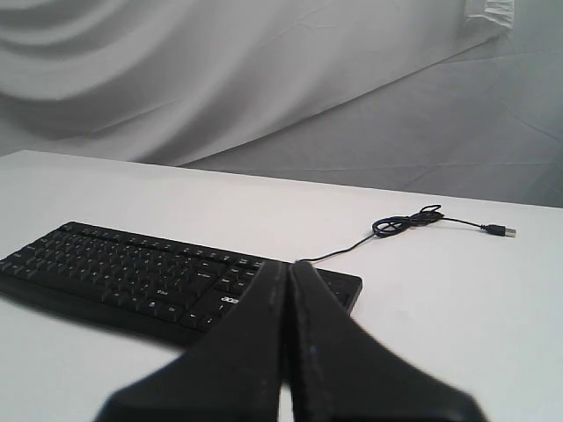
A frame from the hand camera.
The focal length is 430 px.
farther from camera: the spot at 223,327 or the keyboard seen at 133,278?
The keyboard seen at 133,278.
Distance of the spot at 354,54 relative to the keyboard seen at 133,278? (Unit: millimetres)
Approx. 746 mm.
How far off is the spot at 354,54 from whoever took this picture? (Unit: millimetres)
Approx. 1004 mm.
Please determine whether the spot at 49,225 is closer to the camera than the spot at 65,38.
Yep.
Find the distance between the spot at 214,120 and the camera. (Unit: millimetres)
Approx. 1184 mm.
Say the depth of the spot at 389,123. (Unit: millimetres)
Approx. 1051 mm.
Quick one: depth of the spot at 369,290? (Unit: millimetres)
Approx. 469 mm.
